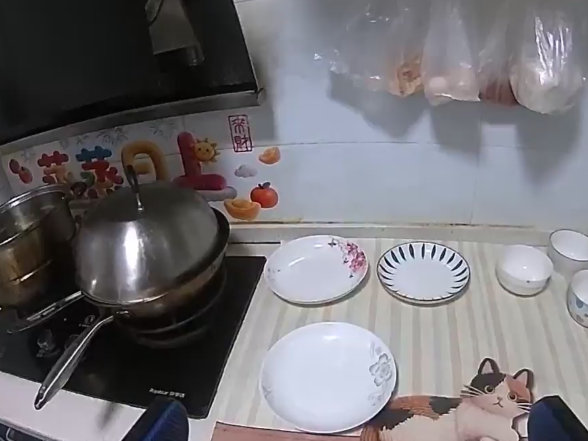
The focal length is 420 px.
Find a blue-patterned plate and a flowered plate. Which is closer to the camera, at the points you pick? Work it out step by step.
Blue-patterned plate: pixel (415, 271), depth ≈ 82.2 cm
Flowered plate: pixel (328, 375), depth ≈ 64.0 cm
Comparison: 64.0 < 82.2
Answer: flowered plate
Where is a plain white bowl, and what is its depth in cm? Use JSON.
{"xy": [524, 268], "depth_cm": 75.0}
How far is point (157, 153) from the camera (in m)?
0.809
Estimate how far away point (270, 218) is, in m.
0.904
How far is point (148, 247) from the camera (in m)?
0.588
